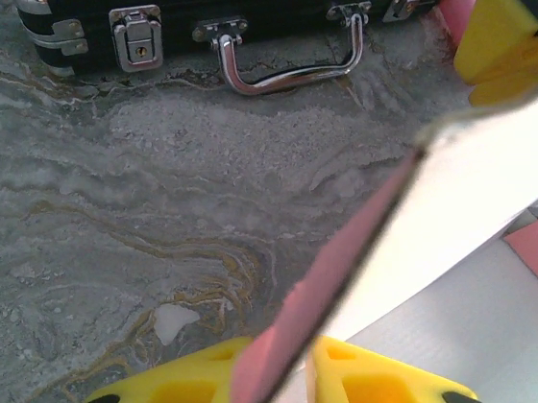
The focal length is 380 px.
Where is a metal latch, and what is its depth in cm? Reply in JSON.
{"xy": [135, 25], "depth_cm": 19.5}
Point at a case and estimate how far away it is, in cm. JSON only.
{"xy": [86, 28], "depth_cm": 19.2}
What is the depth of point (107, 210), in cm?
20.2
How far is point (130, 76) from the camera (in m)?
0.236
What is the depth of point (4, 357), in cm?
16.7
